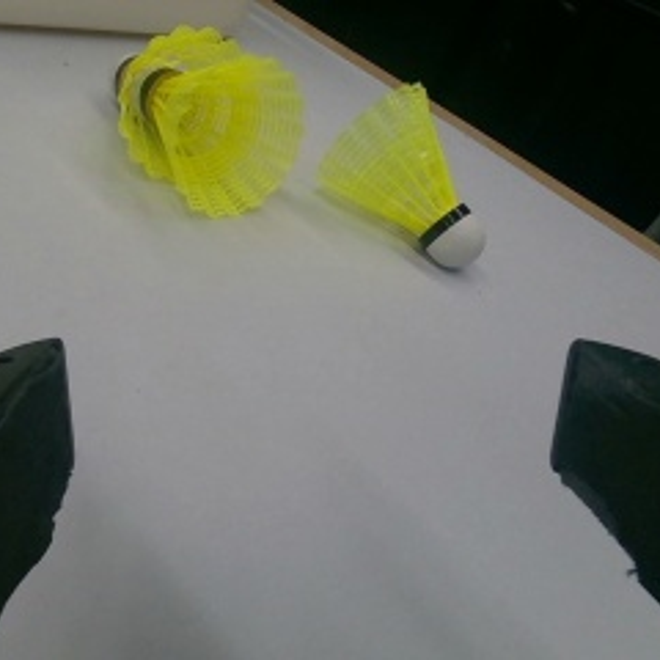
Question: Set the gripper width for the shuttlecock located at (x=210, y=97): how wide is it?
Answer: Maybe 83 mm.

